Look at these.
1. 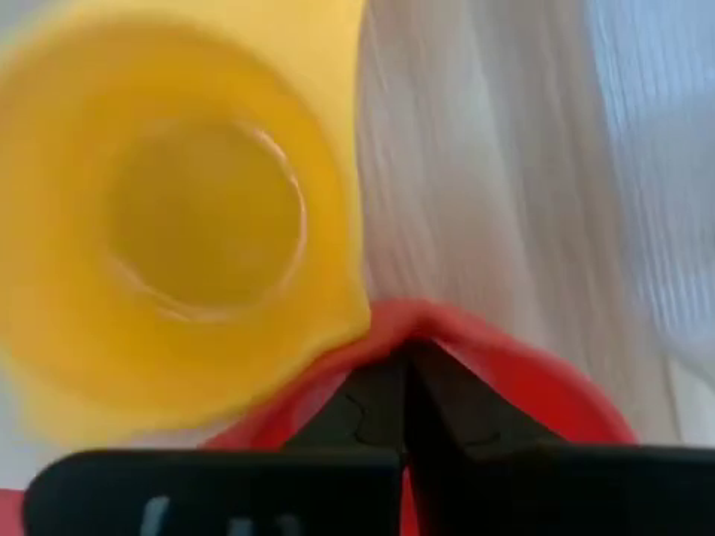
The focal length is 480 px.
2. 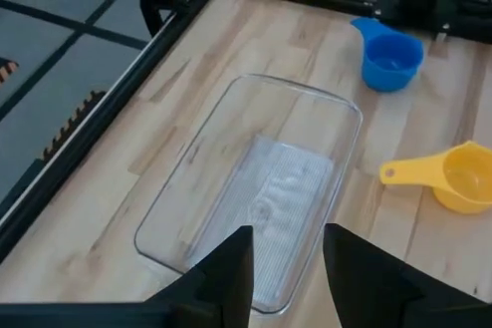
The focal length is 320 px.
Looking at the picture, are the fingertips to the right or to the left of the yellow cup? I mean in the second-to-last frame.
right
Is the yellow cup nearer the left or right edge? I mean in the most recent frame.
right
